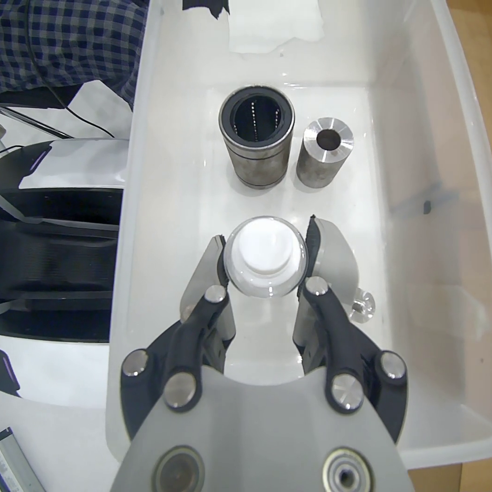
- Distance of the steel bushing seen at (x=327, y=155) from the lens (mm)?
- Around 164 mm.
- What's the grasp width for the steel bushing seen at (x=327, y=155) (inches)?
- Around 1.4 in.
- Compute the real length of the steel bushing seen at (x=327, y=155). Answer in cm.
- Around 5.9 cm.
